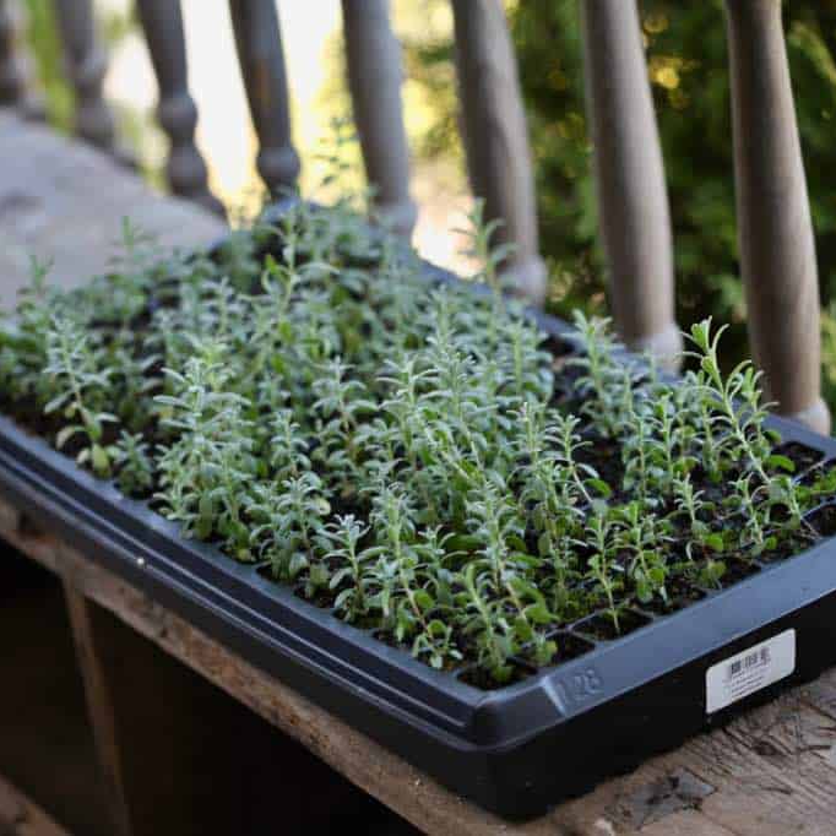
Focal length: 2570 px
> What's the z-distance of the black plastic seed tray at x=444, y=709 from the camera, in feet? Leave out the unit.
4.0
